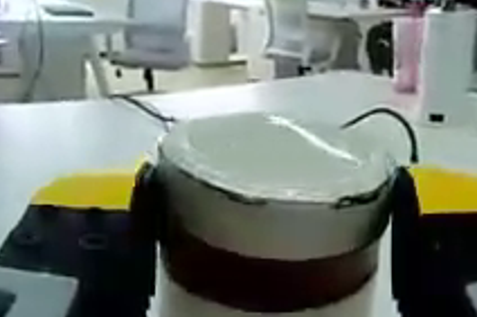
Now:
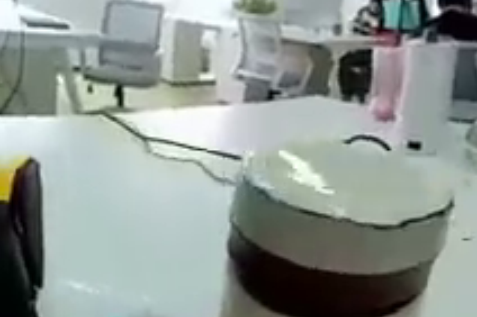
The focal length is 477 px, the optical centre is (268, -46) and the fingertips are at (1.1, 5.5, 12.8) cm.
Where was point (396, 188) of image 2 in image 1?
[332, 169]
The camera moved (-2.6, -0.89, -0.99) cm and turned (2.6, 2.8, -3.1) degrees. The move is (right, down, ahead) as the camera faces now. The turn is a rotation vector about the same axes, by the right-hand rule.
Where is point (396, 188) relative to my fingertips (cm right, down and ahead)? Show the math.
In image 1: (332, 169)
Lens distortion: too large to triangulate
Estimated depth ≈ 10.8 cm
Right of the camera ≈ 3.3 cm
Down from the camera ≈ 6.0 cm
From the fingertips = (right, down, depth) - fingertips = (3.3, 6.0, 10.8) - (1.1, 5.5, 12.8) = (2.2, 0.5, -2.0) cm
Between the fingers? maybe
